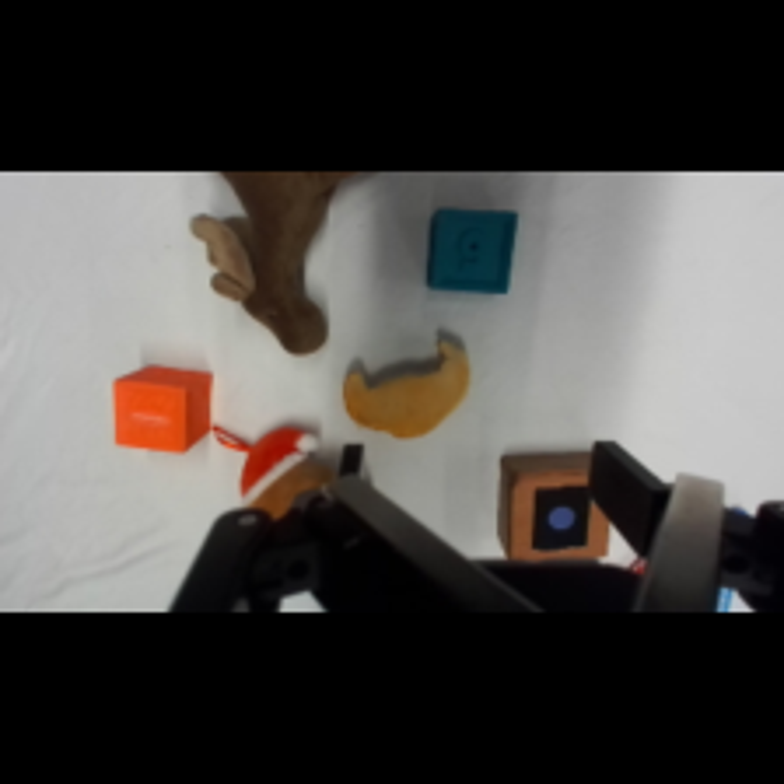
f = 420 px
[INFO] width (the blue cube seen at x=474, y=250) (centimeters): 6.0
